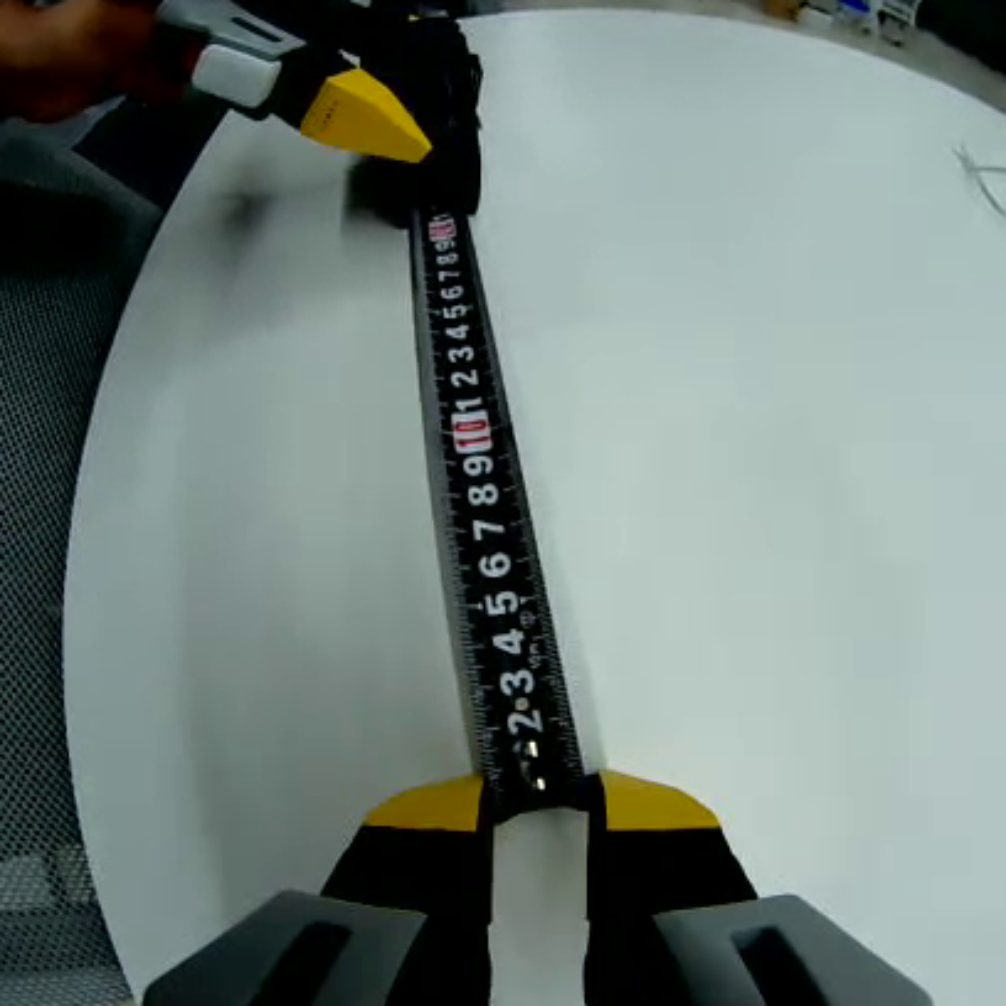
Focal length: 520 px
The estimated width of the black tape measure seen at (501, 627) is 2.4 centimetres.
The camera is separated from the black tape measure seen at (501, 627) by 12.1 centimetres.
